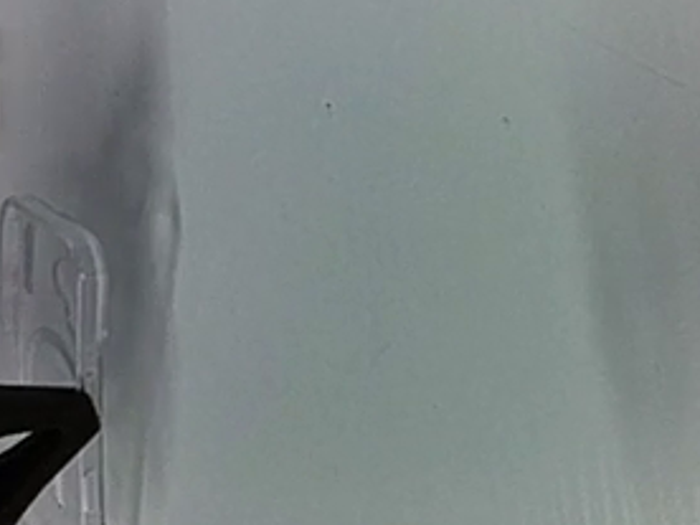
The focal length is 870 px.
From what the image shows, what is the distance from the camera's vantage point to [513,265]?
234 mm

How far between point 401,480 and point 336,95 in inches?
4.82

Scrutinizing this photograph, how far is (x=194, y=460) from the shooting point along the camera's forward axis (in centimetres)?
32.0

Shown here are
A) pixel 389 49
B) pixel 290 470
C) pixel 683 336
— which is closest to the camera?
pixel 683 336

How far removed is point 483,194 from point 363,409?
0.252 feet

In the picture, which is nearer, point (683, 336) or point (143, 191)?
point (683, 336)

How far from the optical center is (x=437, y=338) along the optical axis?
0.250m

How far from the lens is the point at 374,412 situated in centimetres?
26.4

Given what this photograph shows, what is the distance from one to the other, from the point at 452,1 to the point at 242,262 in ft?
0.378

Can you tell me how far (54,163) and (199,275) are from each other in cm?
11.9

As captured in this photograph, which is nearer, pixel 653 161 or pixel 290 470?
pixel 653 161

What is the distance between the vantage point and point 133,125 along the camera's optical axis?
0.348 metres

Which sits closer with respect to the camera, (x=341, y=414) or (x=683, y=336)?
(x=683, y=336)

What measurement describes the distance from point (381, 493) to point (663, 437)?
9.3 centimetres

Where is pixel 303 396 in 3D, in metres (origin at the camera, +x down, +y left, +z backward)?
(0.044, 0.016, -0.283)

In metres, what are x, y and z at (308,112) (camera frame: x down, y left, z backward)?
(-0.049, 0.014, -0.285)

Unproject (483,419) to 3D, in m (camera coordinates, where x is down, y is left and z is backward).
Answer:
(0.044, -0.037, -0.239)

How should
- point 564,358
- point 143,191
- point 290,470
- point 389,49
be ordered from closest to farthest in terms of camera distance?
point 564,358 < point 389,49 < point 290,470 < point 143,191

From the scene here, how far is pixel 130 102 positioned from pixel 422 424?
186 millimetres

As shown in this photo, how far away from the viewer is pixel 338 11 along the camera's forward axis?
0.912ft

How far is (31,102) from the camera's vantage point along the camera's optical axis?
40.6 cm

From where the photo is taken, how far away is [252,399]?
0.298 meters

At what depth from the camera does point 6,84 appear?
1.396 ft
